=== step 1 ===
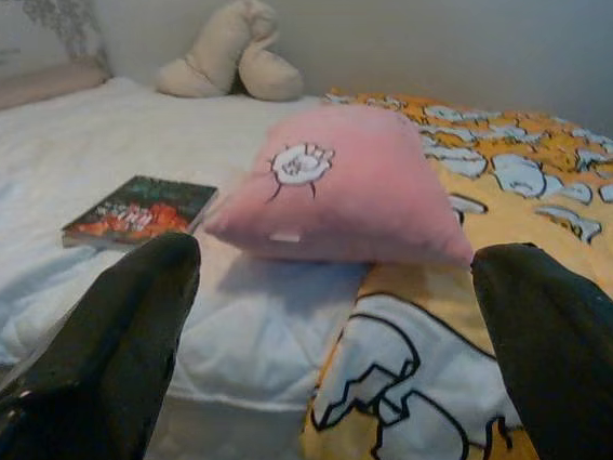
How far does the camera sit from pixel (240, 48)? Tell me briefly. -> 1358 mm or so.
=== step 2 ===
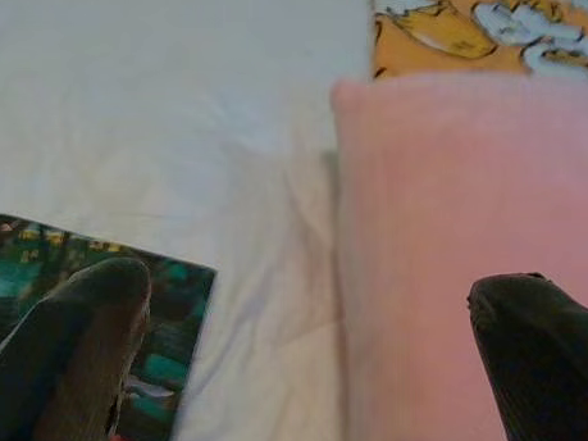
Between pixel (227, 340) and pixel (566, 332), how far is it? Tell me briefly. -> It comes to 248 mm.
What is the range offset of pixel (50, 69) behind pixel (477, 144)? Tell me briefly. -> Looks like 173 mm.
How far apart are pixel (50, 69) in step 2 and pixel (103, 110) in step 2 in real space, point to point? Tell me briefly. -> approx 78 mm
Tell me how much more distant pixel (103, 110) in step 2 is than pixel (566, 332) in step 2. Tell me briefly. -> Approximately 362 mm.
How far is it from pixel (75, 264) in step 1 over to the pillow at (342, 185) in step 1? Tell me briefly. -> roughly 324 mm
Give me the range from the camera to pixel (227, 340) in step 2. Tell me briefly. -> It's 303 mm away.
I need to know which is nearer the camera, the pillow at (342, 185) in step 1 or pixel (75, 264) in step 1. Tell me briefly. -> Pretty sure it's the pillow at (342, 185) in step 1.
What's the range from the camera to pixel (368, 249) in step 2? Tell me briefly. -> I'd estimate 285 mm.
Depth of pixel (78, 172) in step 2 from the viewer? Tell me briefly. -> 379 mm, roughly.
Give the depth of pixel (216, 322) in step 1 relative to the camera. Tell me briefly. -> I'd estimate 449 mm.
